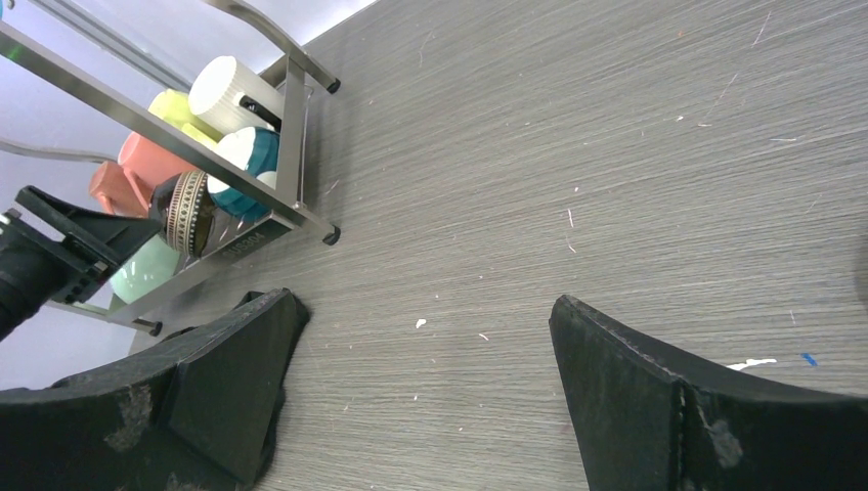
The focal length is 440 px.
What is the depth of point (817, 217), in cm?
25.0
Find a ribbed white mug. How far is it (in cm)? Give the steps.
Location: (230, 87)
Edge pixels: (198, 75), (278, 130)
Size in the image = √((278 − 198)² + (130 − 75)²) = 97 px
Actual size ≈ 12.2 cm
Depth = focal length × actual size ÷ size in the image = 440 × 12.2 ÷ 97 = 55.3 cm
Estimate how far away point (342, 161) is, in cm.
55.6
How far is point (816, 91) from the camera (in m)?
0.276
